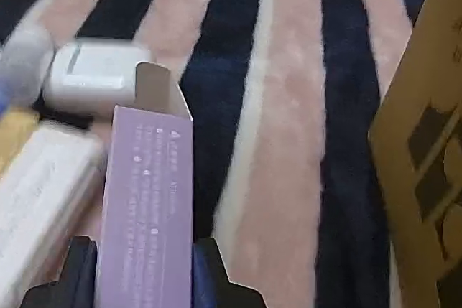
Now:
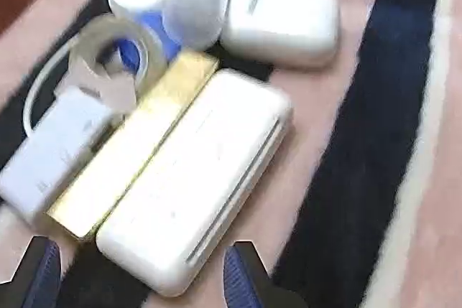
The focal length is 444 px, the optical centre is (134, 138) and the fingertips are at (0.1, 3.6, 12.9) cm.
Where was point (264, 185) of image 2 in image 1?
[84, 220]
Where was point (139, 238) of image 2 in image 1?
out of view
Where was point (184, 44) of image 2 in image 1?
[8, 103]
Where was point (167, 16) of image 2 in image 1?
out of view
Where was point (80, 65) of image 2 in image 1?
out of view
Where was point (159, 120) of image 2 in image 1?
out of view
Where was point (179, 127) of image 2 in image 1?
[4, 176]
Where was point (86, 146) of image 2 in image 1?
out of view
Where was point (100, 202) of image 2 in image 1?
out of view
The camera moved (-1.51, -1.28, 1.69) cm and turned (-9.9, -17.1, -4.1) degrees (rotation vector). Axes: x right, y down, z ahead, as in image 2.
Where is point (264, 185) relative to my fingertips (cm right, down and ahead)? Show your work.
Match in image 1: (84, 220)
Lens distortion: too large to triangulate
Depth ≈ 15.0 cm
Right of the camera = (x − centre x) × depth ÷ focal length = (264 − 134) × 15.0 ÷ 444 = 4.4 cm
Down from the camera = (y − centre y) × depth ÷ focal length = (185 − 138) × 15.0 ÷ 444 = 1.6 cm
Offset = (right, down, depth) − fingertips = (4.4, 1.6, 15.0) − (0.1, 3.6, 12.9) = (4.3, -2.0, 2.1) cm
Would the fingertips close on that exact spot? no
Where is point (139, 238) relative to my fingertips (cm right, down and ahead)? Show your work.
Match in image 1: out of view, so can't triangulate
Depth ≈ 13.7 cm
Right of the camera = (x − centre x) × depth ÷ focal length = (139 − 134) × 13.7 ÷ 444 = 0.2 cm
Down from the camera = (y − centre y) × depth ÷ focal length = (238 − 138) × 13.7 ÷ 444 = 3.1 cm
Offset = (right, down, depth) − fingertips = (0.2, 3.1, 13.7) − (0.1, 3.6, 12.9) = (0.1, -0.5, 0.8) cm
Would the fingertips close on that exact spot? maybe
